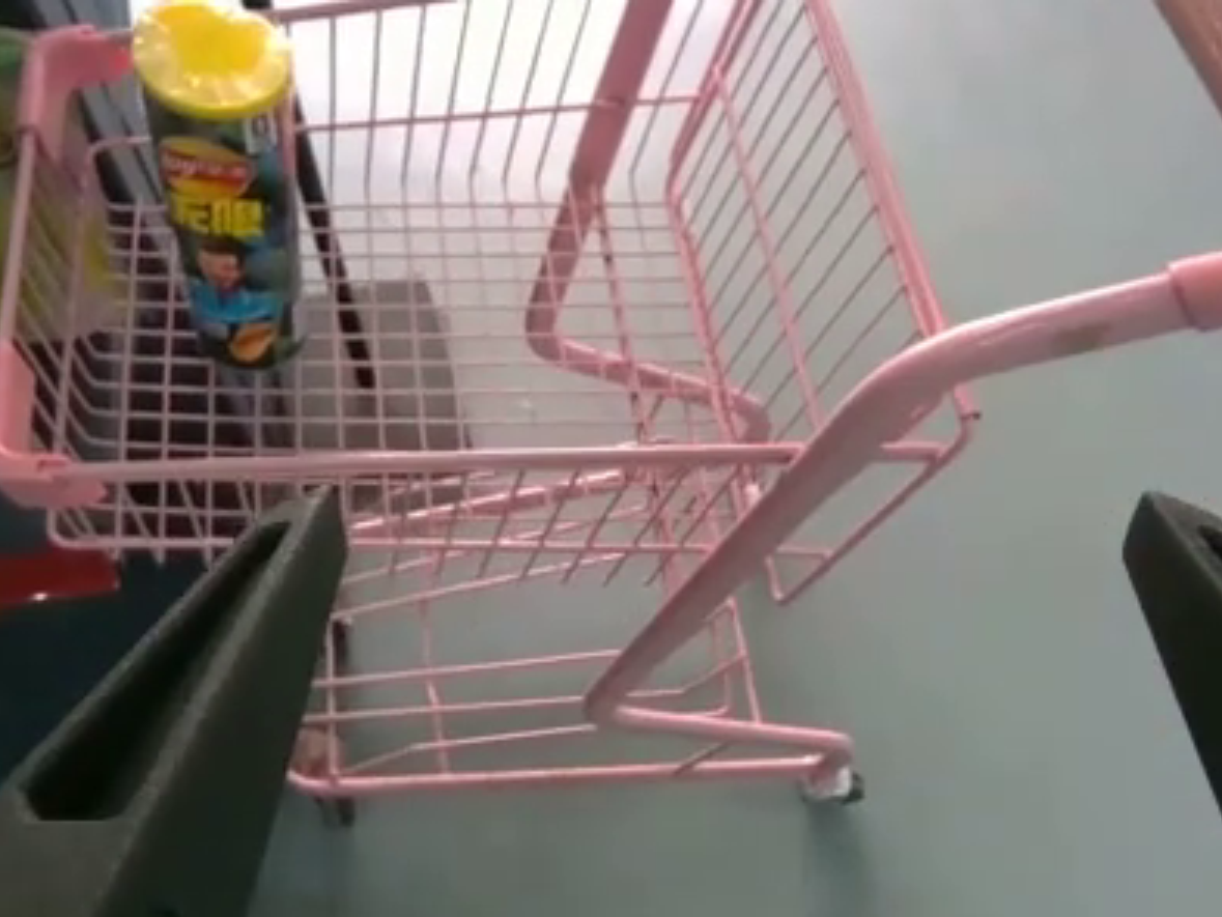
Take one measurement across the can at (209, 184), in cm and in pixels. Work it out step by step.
Real size ~ 6.1 cm
Opposite edges: (163, 186), (291, 182)
Size in pixels = sqrt((291 - 163)**2 + (186 - 182)**2) = 128 px
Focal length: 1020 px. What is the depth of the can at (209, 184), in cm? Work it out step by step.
Distance = focal length * real size / size in pixels = 1020 * 6.1 / 128 = 48.6 cm
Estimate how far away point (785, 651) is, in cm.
127.2
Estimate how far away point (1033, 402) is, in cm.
145.0
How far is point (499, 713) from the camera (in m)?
1.170
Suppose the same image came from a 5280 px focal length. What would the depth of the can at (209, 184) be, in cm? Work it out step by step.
Distance = focal length * real size / size in pixels = 5280 * 6.1 / 128 = 251.6 cm
